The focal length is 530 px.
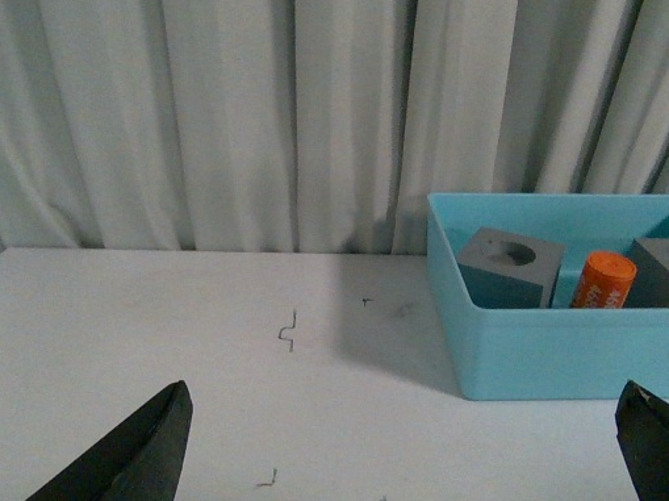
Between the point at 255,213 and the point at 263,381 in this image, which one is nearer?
the point at 263,381

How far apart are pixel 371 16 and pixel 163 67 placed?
0.23 m

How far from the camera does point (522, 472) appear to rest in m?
0.39

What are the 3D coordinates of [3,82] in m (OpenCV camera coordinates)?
(-0.351, -0.178, 0.569)

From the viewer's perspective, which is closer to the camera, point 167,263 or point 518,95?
point 518,95

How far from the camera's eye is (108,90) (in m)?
0.56

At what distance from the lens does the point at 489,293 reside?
1.622 ft

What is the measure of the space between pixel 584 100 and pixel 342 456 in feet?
1.49

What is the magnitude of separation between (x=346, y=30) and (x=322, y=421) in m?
0.38

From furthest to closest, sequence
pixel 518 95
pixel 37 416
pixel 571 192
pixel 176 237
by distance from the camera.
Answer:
pixel 176 237 → pixel 571 192 → pixel 518 95 → pixel 37 416

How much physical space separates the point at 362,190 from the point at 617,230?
31.2 centimetres

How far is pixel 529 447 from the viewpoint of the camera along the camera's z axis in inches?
16.12

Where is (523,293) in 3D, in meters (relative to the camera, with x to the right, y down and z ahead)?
(0.175, 0.040, 0.480)

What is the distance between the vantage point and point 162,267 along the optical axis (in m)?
0.65

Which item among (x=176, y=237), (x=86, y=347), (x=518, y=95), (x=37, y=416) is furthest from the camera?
(x=176, y=237)

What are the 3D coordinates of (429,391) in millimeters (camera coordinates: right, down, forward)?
(85, 127, 466)

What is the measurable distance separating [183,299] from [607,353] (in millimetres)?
431

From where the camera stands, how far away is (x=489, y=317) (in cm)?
40.0

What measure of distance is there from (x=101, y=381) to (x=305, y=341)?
7.60 inches

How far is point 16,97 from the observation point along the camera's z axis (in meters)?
0.58

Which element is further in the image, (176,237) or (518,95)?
(176,237)

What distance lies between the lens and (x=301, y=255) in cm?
68.2

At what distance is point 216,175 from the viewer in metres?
0.62
